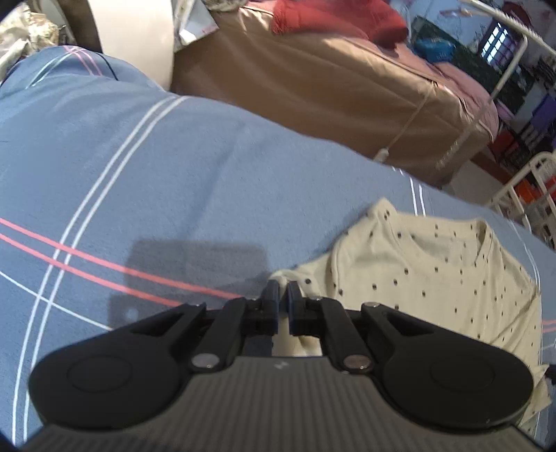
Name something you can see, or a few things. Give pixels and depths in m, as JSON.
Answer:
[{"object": "blue bedsheet", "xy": [174, 195], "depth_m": 0.189}, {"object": "dotted cream shirt", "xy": [431, 275], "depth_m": 0.206}]

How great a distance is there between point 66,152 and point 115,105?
0.077 metres

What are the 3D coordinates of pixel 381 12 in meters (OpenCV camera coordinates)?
(0.353, -0.742, 0.638)

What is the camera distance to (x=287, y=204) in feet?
0.697

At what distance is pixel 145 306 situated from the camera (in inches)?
5.76

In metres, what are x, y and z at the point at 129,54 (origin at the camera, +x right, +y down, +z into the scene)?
(-0.343, -0.386, 0.424)

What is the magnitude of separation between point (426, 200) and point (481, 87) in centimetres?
111.5

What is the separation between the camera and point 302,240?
20.0 cm

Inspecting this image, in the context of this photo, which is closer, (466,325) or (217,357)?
(217,357)

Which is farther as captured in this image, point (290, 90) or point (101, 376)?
point (290, 90)

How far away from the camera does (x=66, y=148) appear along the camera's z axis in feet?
0.585

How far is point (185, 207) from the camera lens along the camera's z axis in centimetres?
18.7

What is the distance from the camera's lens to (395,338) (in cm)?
6.7

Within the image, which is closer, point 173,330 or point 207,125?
point 173,330

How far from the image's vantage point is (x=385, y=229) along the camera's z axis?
212 millimetres

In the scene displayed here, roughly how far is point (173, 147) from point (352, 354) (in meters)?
0.212

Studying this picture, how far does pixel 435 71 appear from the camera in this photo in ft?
2.694

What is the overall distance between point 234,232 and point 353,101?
76.2 cm
